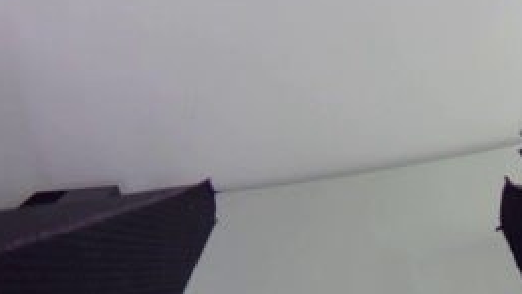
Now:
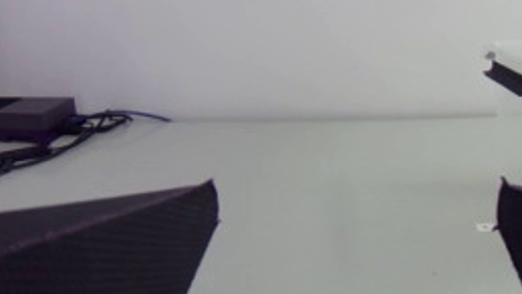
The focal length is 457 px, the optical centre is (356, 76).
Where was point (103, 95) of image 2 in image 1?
[145, 177]
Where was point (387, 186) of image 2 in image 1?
[437, 251]
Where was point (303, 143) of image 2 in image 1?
[349, 207]
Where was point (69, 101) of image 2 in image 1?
[114, 189]
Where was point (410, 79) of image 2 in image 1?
[444, 118]
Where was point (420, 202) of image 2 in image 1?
[470, 267]
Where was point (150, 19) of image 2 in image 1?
[175, 100]
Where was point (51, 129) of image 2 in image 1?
hidden
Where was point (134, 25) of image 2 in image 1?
[160, 108]
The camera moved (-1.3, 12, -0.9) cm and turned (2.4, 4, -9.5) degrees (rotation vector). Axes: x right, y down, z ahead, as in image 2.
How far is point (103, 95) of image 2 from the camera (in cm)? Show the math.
Same point in image 1: (145, 177)
Lens distortion: too large to triangulate
Depth ≈ 79.5 cm
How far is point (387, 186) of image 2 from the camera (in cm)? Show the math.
Same point in image 1: (437, 251)
Lens distortion: too large to triangulate
Depth ≈ 54.6 cm
